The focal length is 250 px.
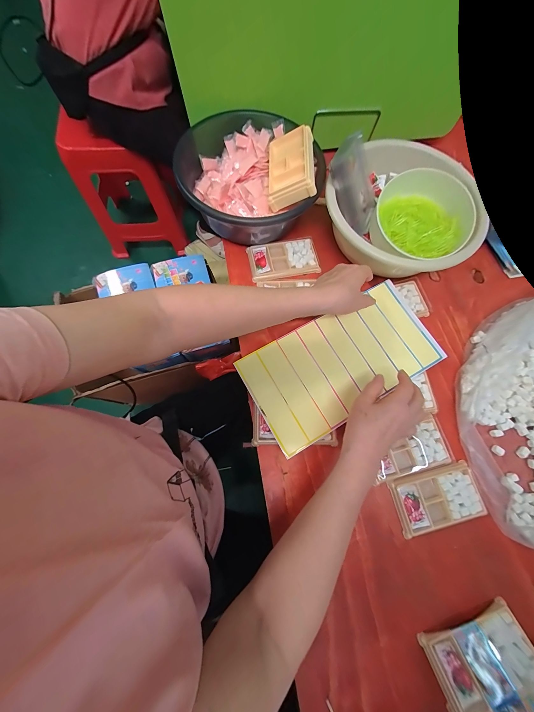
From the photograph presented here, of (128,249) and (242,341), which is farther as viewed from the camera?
(128,249)

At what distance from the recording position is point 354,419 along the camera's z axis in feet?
1.061

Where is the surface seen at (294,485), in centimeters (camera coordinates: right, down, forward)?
(4.4, 20.4, 39.1)

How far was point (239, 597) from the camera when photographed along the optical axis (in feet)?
0.922

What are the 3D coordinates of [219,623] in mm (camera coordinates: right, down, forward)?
(-51, 287, 264)

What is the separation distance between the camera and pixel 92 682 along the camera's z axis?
0.508ft

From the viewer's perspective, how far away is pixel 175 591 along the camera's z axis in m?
0.245

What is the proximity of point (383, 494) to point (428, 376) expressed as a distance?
0.705ft

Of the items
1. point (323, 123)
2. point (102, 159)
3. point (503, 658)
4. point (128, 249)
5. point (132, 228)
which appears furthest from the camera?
point (128, 249)

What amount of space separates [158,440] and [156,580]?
6.63 inches

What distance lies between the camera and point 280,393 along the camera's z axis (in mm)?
413

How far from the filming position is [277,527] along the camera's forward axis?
36.5 centimetres

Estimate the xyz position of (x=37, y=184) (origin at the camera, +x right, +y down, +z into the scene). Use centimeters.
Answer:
(-119.1, -89.0, 127.9)

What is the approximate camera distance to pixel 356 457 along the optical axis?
30.1cm

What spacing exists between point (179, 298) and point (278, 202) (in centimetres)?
28.2

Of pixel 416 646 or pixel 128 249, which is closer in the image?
pixel 416 646

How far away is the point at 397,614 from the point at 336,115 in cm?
89.6

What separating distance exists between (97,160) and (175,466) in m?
1.058

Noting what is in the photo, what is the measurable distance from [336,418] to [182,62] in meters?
0.704

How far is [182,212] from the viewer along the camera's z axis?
1191mm

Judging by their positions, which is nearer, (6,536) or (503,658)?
(6,536)

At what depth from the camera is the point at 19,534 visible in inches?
5.81

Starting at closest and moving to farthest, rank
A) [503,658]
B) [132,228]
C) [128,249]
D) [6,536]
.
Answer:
[6,536] < [503,658] < [132,228] < [128,249]
